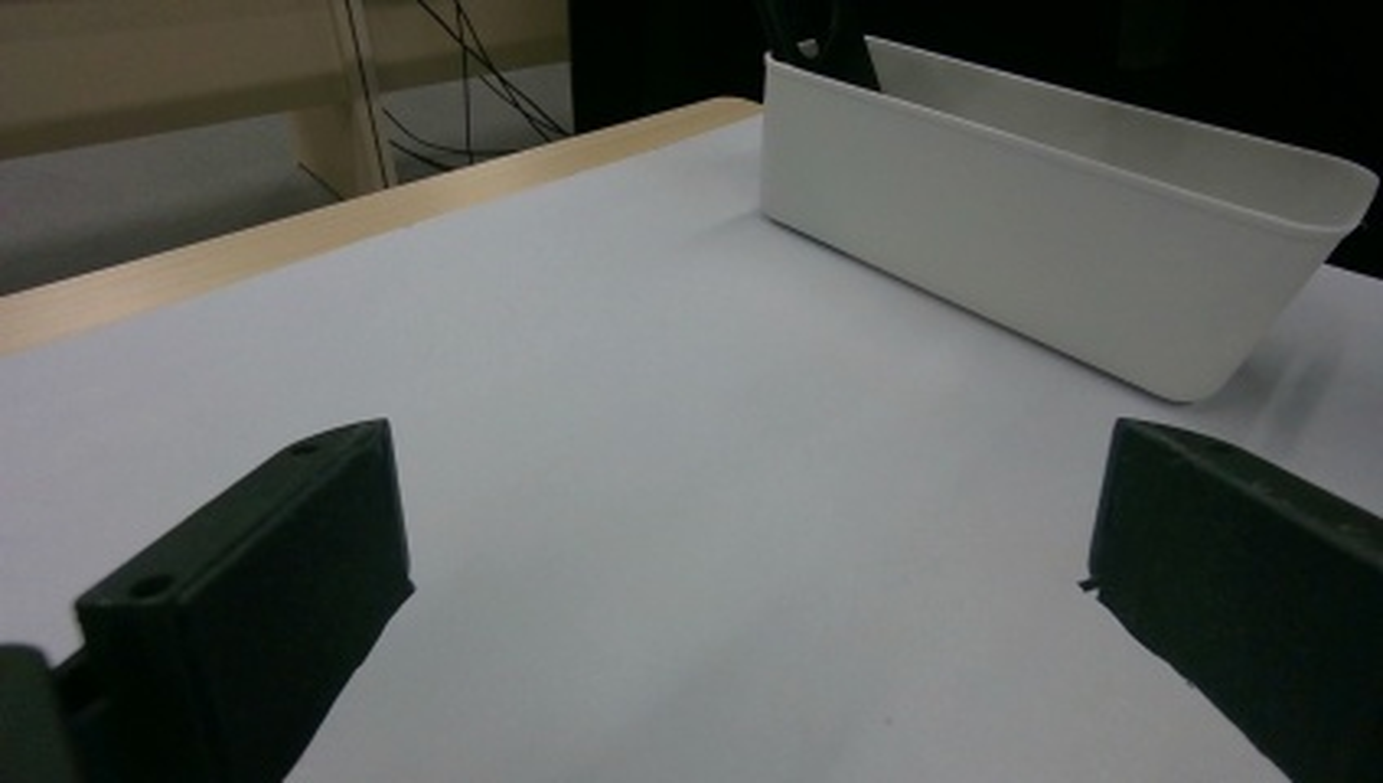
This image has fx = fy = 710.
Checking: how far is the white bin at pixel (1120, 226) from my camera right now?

Close to 30.2 cm.

